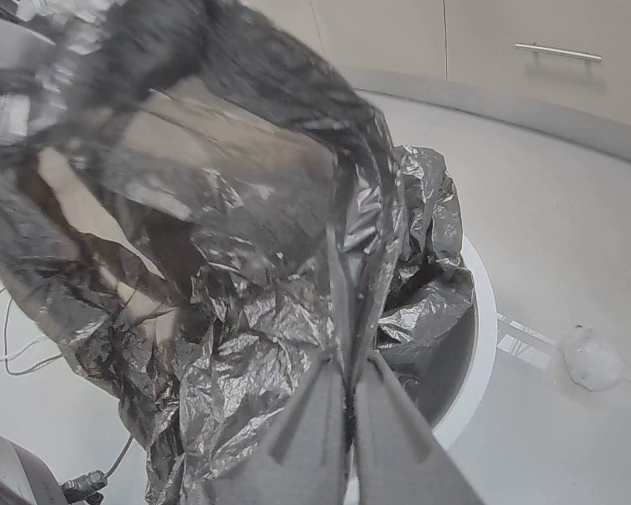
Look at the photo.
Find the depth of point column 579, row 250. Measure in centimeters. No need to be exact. 38 centimeters
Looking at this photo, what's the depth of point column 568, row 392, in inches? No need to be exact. 12 inches
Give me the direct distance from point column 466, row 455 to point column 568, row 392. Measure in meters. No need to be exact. 0.15 meters
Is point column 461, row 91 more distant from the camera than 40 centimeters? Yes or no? Yes
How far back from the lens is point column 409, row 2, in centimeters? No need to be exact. 46 centimeters
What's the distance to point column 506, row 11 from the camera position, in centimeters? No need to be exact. 35 centimeters
